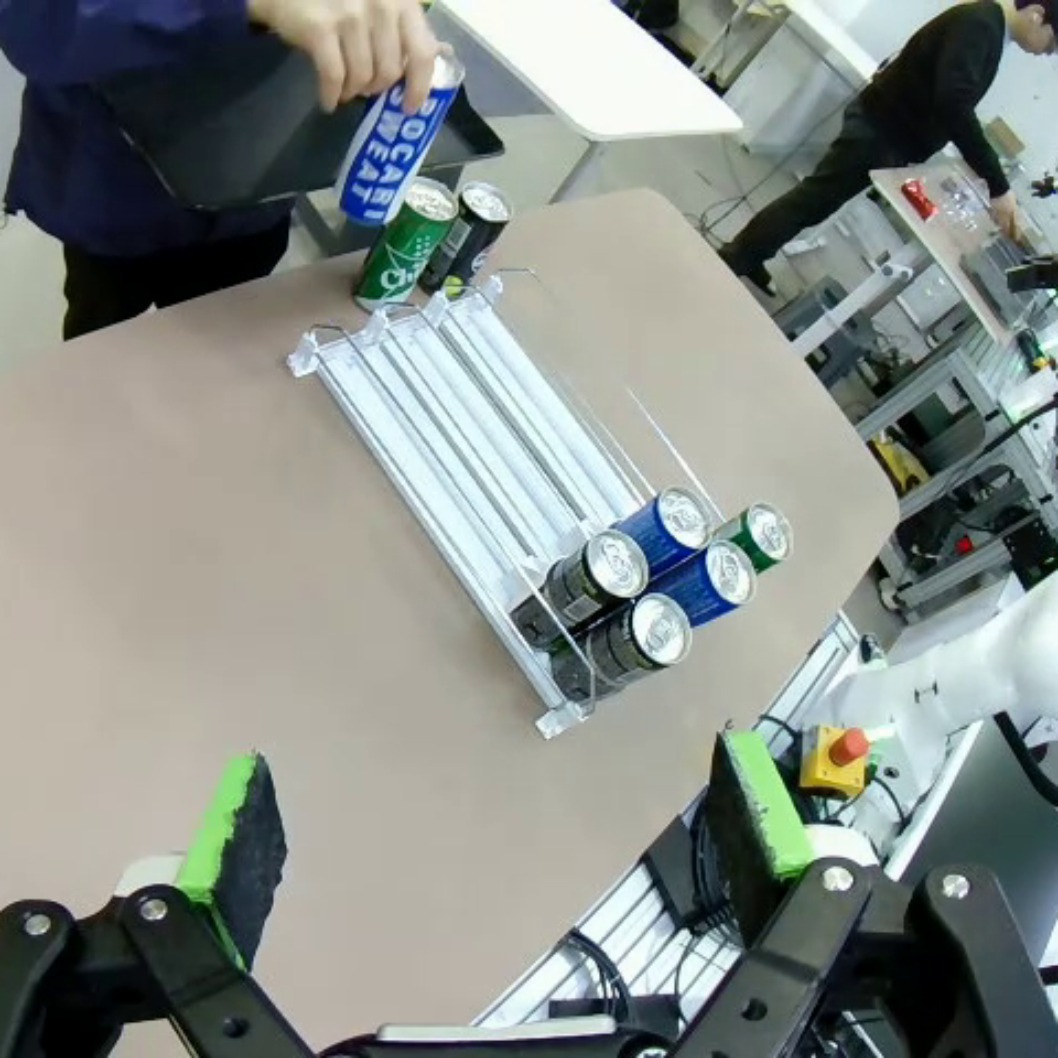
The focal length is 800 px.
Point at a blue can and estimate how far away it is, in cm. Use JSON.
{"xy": [715, 583], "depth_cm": 55.6}
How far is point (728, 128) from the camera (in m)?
1.353
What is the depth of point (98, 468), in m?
0.553
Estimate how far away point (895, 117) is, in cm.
166.1
